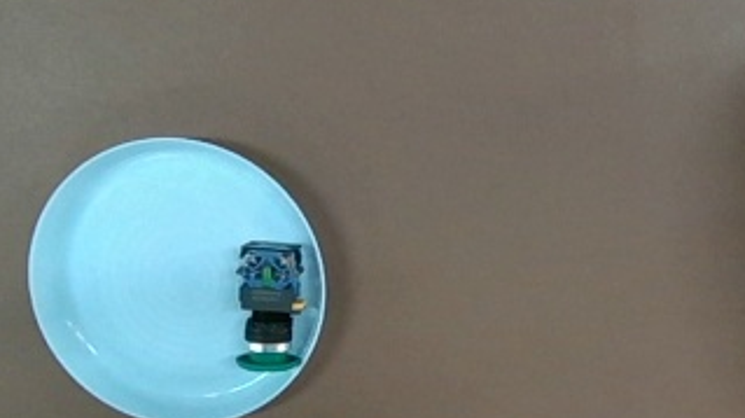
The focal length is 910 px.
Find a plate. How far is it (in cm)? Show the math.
Position in the image: (138, 234)
Edge pixels: (29, 281), (323, 281)
Size in pixels = 323 − 29 = 294 px
True size ≈ 18.5 cm
Distance = focal length × true size ÷ size in pixels = 910 × 18.5 ÷ 294 = 57.3 cm
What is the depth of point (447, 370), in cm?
59.7
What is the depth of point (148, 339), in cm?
58.7
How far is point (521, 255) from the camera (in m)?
0.582
